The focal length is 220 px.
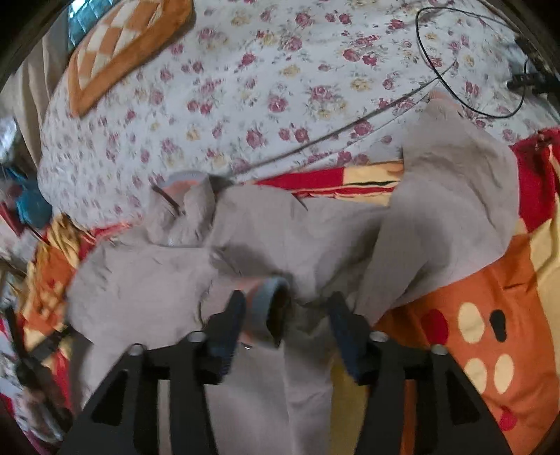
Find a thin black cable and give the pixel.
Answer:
(427,56)

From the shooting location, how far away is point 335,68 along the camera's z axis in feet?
0.749

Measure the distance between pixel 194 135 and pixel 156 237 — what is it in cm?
17.2

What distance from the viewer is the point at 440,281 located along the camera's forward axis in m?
0.142

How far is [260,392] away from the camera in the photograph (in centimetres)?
14.1

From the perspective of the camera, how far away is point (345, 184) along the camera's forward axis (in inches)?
10.79

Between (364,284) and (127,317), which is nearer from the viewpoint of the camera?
(364,284)

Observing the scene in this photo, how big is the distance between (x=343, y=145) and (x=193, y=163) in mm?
233

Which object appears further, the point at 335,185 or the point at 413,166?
the point at 335,185

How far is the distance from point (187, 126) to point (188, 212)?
15.5 cm

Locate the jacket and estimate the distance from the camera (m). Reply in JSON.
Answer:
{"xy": [266, 242], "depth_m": 0.214}

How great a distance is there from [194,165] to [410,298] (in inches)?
13.39

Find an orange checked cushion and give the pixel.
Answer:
(116, 49)

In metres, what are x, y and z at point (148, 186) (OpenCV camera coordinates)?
(-0.259, -0.102, 0.350)

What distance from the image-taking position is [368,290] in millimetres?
132

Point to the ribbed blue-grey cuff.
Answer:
[271, 301]

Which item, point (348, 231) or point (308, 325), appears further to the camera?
point (348, 231)

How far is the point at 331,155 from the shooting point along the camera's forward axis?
28.6 centimetres

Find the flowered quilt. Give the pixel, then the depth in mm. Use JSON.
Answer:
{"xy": [280, 88], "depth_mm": 253}

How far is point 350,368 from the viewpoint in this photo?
65 mm

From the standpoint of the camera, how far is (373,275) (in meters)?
0.137

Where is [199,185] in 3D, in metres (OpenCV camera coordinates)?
(-0.109, -0.070, 0.261)
